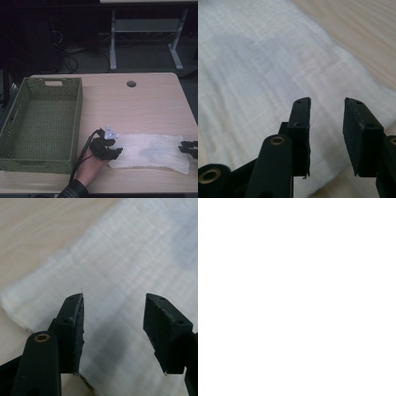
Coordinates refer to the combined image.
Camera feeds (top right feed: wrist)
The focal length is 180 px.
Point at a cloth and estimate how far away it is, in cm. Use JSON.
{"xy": [259, 67], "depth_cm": 17.5}
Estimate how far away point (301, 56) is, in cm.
17.8
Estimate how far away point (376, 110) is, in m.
0.145
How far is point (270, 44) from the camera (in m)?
0.188
